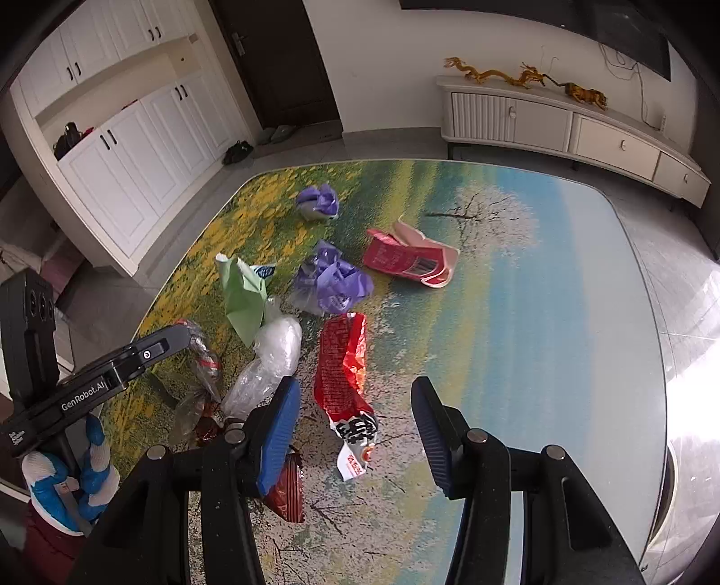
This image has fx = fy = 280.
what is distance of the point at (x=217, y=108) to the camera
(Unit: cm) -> About 160.4cm
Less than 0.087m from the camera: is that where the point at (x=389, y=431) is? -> No
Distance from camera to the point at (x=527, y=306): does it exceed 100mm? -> Yes
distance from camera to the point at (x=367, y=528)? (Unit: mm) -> About 132mm
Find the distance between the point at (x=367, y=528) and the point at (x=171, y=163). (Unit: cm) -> About 217.2cm
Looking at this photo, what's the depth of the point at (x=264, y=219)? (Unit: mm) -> About 337mm
